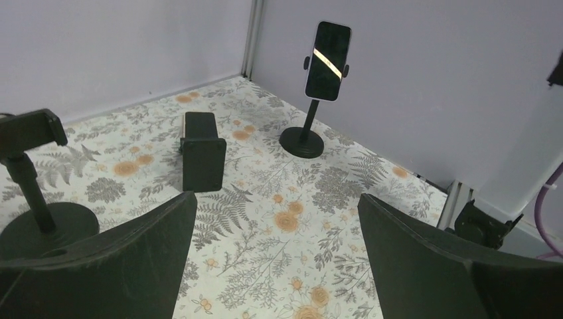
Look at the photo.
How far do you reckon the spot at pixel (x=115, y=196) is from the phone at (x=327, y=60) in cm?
45.8cm
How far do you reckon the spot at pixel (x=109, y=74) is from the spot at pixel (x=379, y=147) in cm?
72.0cm
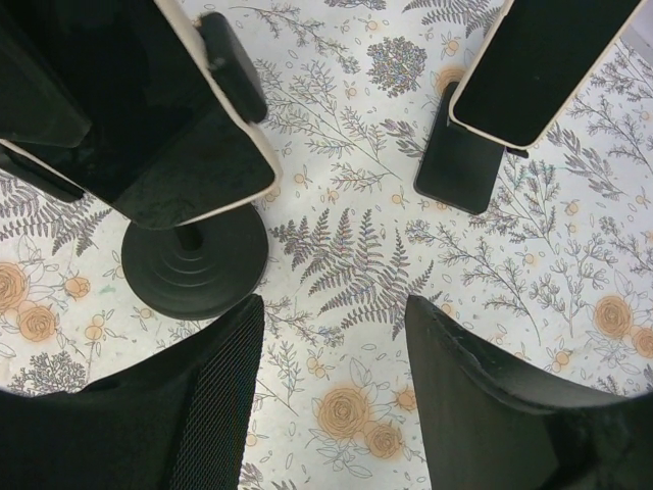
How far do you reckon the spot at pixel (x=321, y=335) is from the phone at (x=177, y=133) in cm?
24.0cm
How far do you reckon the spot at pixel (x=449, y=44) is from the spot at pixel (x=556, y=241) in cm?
21.5cm
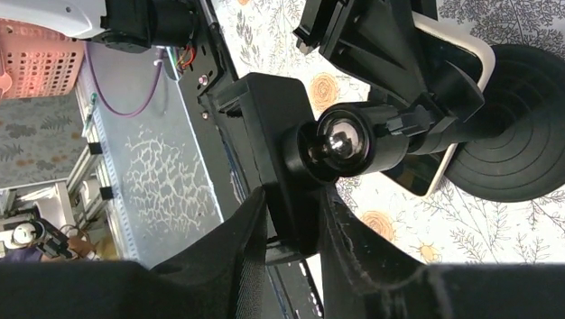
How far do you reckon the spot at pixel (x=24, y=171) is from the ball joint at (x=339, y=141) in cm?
226.7cm
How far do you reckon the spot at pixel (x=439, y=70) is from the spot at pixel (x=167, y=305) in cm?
16.5cm
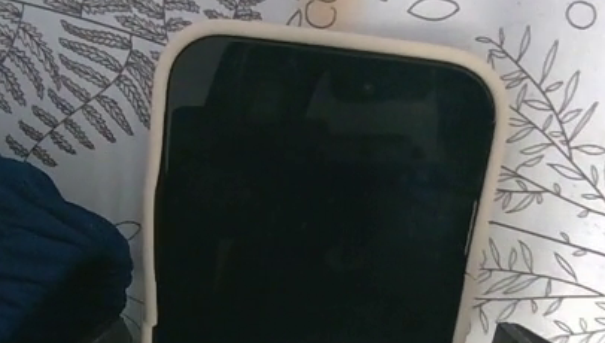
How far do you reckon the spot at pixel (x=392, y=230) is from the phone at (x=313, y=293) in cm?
2.3cm
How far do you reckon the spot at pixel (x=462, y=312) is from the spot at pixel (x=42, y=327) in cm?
9.4cm
